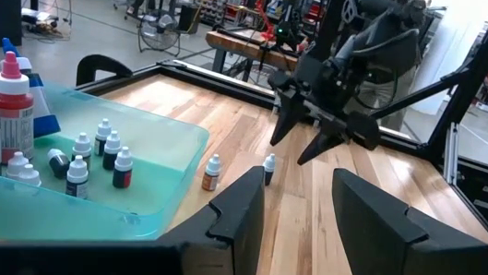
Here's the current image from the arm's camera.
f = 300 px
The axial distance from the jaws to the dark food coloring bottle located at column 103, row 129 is 24.9 cm.
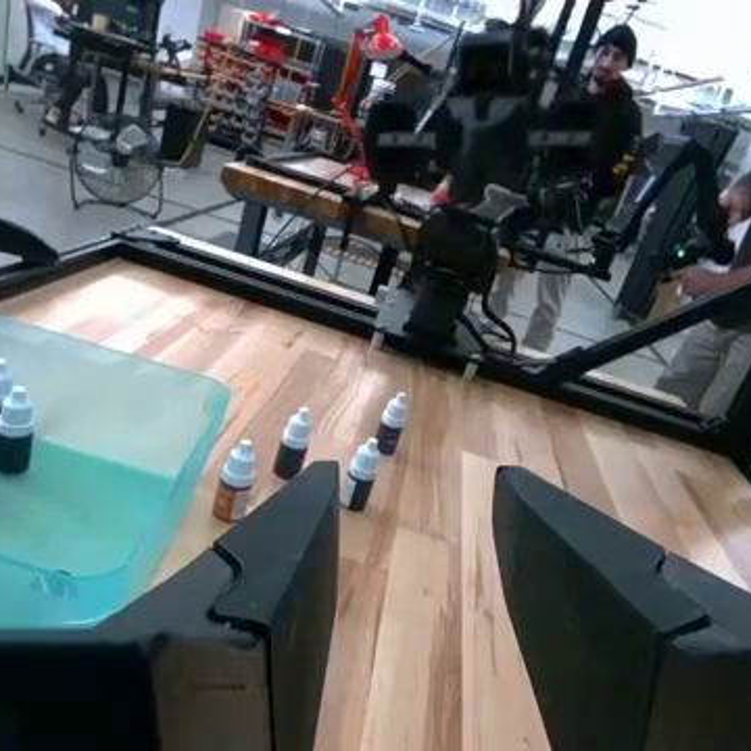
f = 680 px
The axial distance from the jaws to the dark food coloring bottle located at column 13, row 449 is 22.8 cm.
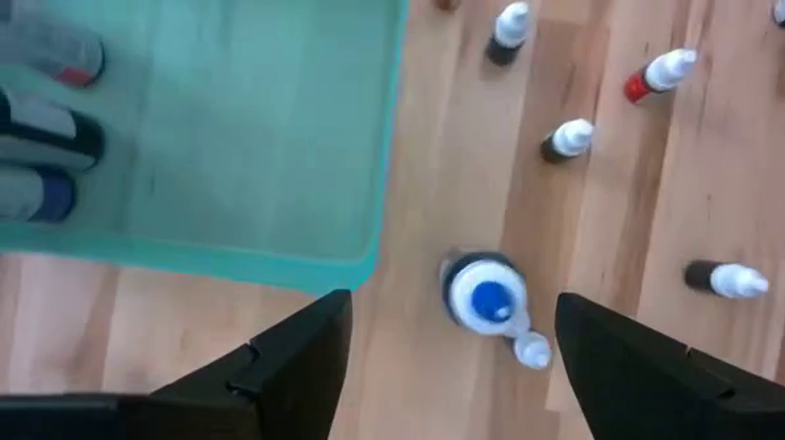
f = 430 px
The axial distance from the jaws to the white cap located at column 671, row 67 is 13.4 cm.
